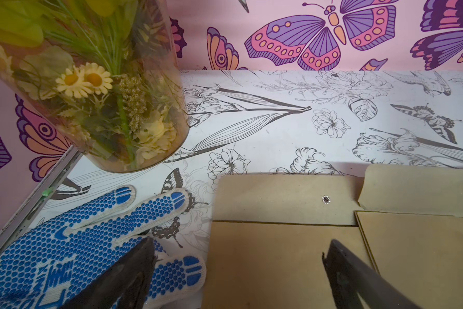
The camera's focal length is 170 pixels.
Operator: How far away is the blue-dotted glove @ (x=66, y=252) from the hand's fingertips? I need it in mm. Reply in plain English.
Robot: The Euclidean distance from the gripper fingertips to the blue-dotted glove @ (x=66, y=252) is 177 mm.
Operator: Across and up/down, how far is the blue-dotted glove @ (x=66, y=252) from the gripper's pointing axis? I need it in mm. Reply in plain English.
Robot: Aligning the claw with the blue-dotted glove @ (x=66, y=252) in the gripper frame takes 160 mm to the left and 63 mm down.
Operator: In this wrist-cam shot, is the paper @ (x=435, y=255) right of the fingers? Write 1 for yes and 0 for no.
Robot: 1
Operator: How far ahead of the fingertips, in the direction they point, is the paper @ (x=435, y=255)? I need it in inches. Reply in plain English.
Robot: Along the gripper's pointing direction, the paper @ (x=435, y=255) lies ahead of the fingertips by 1.4 in.
